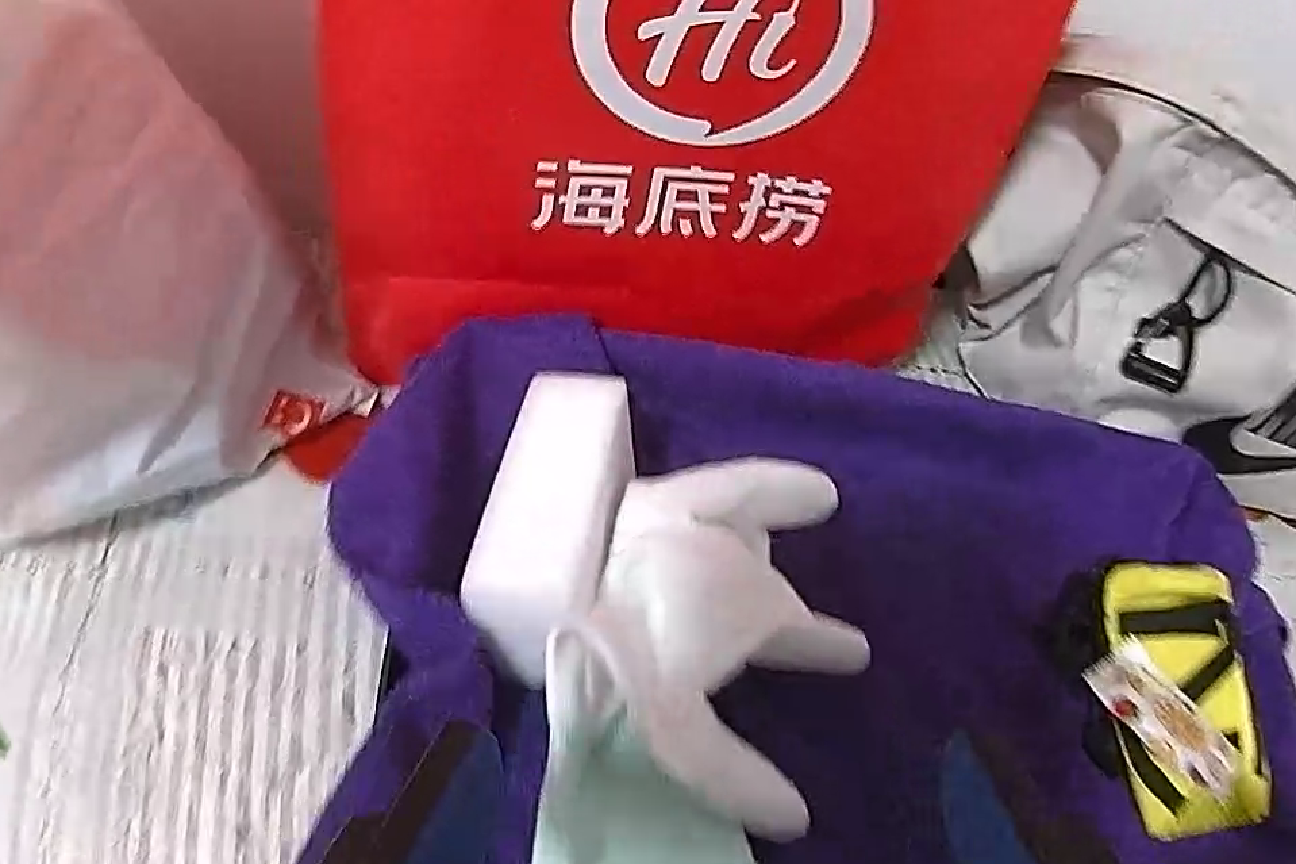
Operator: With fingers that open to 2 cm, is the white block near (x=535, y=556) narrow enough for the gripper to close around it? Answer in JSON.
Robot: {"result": false}
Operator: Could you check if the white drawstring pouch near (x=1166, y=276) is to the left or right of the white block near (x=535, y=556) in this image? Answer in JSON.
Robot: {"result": "right"}
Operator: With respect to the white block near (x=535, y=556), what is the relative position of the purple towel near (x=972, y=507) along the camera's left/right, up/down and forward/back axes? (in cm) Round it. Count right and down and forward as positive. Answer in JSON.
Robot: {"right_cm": 15, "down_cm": -1, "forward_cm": 12}
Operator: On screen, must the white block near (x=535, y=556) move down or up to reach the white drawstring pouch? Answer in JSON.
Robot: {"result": "up"}
